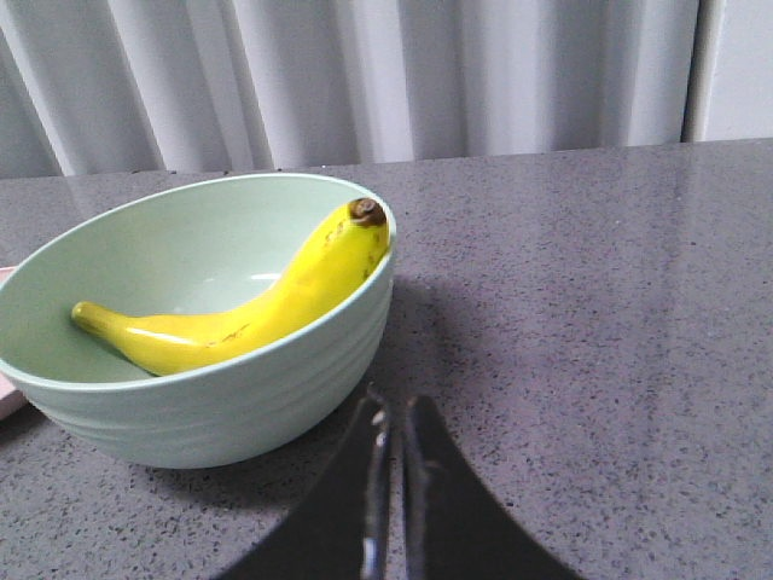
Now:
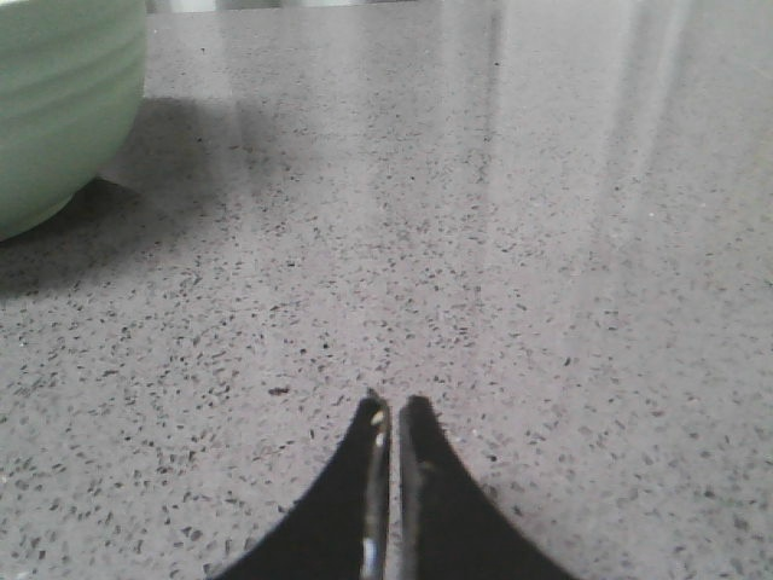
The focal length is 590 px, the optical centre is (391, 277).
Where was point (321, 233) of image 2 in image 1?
[534, 467]
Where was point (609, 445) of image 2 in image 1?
out of view
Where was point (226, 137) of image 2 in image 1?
[437, 329]
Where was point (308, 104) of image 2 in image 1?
[507, 290]
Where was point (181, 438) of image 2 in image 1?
out of view
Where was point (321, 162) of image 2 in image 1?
[526, 370]
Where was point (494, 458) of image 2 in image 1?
out of view
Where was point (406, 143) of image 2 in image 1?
[606, 351]
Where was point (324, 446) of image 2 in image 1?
out of view
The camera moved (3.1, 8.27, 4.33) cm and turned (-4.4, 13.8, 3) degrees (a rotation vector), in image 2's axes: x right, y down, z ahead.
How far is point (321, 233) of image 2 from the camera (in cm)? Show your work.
Match in image 1: (534, 467)
Lens distortion: small
Without the rotation = (534, 467) rotated by (4.4, -13.8, -3) degrees = (396, 409)
Shift in y = 409 - 233 = 176 px
Pixels from centre = 409 - 277 = 132 px
Depth = (focal length * move down - pixels from centre * move ahead) / shift = (590 * 8.27 - 132 * 4.33) / 176 = (4879.3 - 571.56) / 176 = 4307.74 / 176 = 24.5 cm
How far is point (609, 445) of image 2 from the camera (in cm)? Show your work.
Match in image 1: out of view, so can't triangulate
Estimated depth ≈ 15.9 cm
